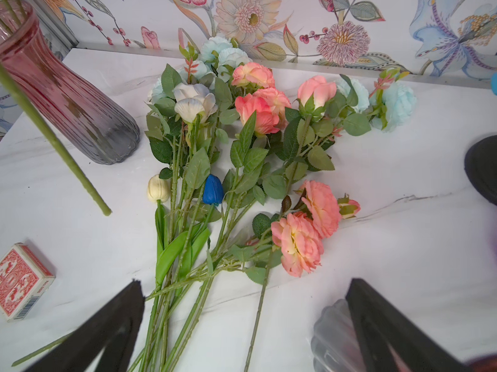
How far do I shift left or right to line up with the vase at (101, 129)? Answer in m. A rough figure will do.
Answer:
0.24 left
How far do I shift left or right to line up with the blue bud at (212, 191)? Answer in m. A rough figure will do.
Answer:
0.05 left
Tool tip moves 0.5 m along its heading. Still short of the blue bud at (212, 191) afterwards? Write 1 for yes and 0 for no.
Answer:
0
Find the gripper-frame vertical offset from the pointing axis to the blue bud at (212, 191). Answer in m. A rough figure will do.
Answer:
0.07 down
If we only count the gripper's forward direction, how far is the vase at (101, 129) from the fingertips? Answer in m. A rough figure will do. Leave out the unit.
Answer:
0.27
